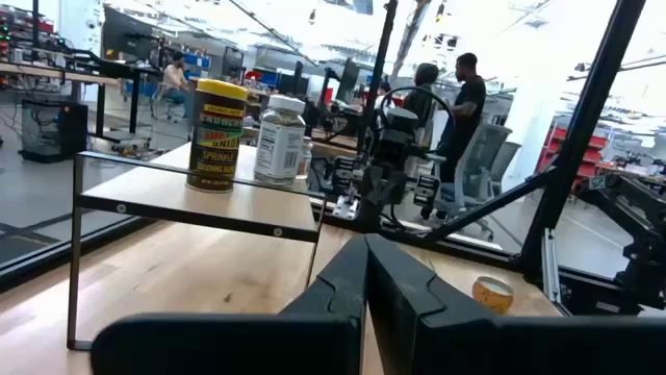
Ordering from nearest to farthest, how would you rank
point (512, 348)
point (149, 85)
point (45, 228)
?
point (512, 348), point (45, 228), point (149, 85)

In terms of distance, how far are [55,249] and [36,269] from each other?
3.3 cm

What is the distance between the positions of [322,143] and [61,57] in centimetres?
315.3

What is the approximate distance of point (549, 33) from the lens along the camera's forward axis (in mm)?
4465

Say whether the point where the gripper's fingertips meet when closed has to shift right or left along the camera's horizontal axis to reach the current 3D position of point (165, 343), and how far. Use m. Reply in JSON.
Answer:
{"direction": "left", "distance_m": 0.028}

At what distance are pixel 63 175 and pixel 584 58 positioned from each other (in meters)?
5.906

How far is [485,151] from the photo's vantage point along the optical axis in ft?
9.999

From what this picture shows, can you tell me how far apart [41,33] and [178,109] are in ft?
6.025

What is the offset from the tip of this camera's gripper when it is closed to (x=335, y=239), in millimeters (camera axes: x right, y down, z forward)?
(-10, 81, 590)

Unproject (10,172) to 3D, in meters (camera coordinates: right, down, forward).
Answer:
(-2.761, -0.156, 2.836)

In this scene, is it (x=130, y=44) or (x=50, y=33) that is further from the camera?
(x=130, y=44)

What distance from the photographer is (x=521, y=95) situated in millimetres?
4665

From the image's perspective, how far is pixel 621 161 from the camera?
4.183 m

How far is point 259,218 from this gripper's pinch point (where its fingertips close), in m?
0.210

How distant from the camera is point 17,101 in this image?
3.216m

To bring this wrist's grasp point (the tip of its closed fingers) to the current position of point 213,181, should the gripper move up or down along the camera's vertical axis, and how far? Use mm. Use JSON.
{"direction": "up", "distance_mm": 28}

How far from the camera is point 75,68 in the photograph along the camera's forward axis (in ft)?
12.053

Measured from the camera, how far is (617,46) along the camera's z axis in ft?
2.062

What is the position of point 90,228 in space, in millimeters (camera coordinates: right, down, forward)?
(-358, 55, 486)

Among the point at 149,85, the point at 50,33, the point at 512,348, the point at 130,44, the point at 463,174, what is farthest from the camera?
the point at 149,85

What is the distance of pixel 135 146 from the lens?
13.622 feet

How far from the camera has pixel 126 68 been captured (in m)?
4.285

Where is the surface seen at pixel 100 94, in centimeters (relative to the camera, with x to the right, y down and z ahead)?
(-287.9, -118.0, 408.2)

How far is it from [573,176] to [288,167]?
0.600 meters

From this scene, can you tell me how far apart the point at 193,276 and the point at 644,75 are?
220.60 inches

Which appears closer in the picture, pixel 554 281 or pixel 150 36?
pixel 554 281

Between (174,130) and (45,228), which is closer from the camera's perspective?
(45,228)
